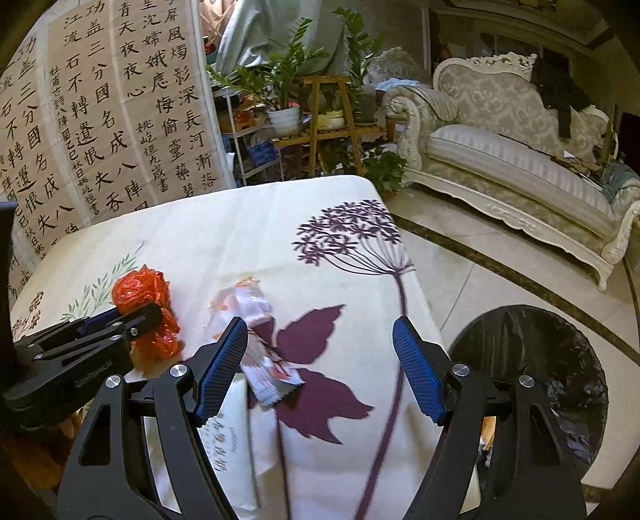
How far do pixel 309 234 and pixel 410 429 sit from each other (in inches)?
7.84

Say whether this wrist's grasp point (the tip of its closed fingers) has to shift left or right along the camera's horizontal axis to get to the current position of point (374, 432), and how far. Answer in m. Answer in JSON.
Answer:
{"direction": "right", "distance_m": 0.029}

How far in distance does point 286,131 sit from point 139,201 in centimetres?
71.2

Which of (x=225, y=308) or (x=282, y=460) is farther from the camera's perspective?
(x=225, y=308)

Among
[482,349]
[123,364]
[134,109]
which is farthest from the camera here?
[134,109]

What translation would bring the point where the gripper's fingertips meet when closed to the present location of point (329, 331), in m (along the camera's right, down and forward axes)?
(0.005, 0.015, 0.039)

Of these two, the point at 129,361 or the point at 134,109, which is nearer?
the point at 129,361

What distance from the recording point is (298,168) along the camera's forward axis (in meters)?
1.368

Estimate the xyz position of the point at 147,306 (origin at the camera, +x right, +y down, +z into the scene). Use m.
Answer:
(-0.123, 0.034, 0.142)

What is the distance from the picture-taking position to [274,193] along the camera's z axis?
0.333 metres

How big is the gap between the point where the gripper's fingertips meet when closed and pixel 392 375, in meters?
0.058

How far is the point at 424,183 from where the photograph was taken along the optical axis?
1.399m

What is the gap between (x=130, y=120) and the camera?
22.59 inches

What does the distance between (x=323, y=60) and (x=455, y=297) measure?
145.2 centimetres

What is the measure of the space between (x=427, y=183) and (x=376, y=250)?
54.82 inches

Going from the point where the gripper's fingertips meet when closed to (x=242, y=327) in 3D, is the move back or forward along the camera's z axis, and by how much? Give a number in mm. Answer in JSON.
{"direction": "back", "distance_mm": 24}

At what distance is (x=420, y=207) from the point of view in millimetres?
1400

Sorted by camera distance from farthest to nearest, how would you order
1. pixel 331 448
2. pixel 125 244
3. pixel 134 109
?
pixel 134 109 → pixel 125 244 → pixel 331 448

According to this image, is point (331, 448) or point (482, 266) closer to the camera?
point (331, 448)

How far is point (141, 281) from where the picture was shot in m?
0.160

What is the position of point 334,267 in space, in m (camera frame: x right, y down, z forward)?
(0.012, 0.007, 0.214)

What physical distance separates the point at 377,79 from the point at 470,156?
1.915 metres

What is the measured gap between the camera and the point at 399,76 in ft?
7.942

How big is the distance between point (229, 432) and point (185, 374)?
0.073m

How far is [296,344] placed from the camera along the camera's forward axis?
0.163 meters

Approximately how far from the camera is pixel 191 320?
18.3 centimetres

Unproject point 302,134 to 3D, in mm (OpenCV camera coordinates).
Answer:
(-85, -574, 1043)
